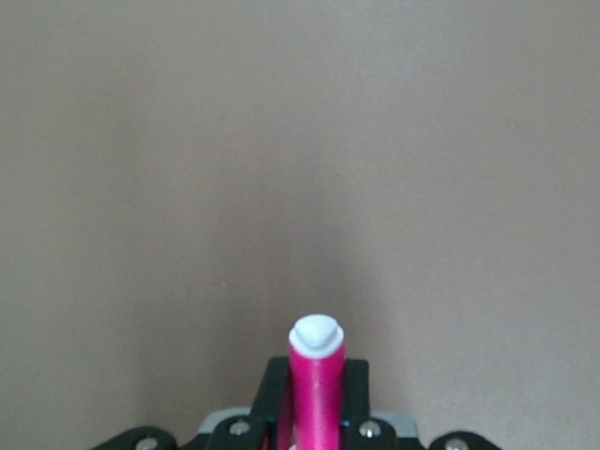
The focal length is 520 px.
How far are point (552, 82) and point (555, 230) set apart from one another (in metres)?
0.097

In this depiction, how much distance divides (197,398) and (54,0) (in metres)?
0.297

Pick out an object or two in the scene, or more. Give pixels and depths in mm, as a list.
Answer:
- magenta pen (314, 417): 142 mm

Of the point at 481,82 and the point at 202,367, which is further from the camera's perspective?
the point at 481,82

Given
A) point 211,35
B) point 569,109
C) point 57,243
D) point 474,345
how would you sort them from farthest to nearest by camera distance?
point 211,35
point 57,243
point 569,109
point 474,345

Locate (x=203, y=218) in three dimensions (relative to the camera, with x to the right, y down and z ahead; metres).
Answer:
(-0.056, -0.004, 0.316)

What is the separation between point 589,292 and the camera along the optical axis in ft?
0.883

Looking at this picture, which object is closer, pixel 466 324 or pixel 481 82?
pixel 466 324

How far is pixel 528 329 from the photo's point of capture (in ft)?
0.882

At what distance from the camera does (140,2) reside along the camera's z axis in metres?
0.372

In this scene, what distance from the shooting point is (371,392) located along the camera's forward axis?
273 mm

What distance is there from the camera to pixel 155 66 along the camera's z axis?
353 mm

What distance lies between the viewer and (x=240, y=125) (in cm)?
33.1

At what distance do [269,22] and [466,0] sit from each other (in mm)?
134

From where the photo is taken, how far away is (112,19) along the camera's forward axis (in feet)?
1.216

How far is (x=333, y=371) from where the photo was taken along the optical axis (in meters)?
0.141

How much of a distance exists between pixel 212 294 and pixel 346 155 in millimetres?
113

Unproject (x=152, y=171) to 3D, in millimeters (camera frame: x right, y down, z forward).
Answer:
(-90, -33, 330)
